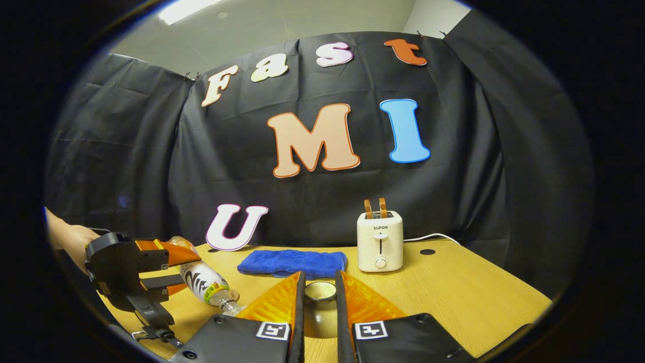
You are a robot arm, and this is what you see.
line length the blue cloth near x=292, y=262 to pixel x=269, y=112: 79 cm
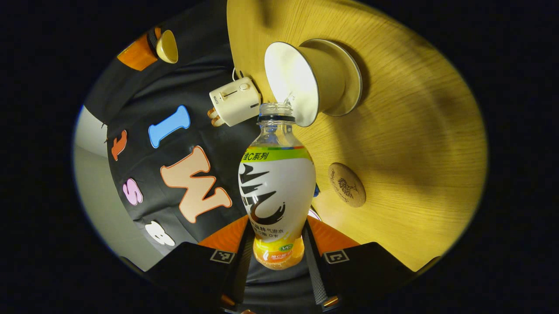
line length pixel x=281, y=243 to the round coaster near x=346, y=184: 17 cm
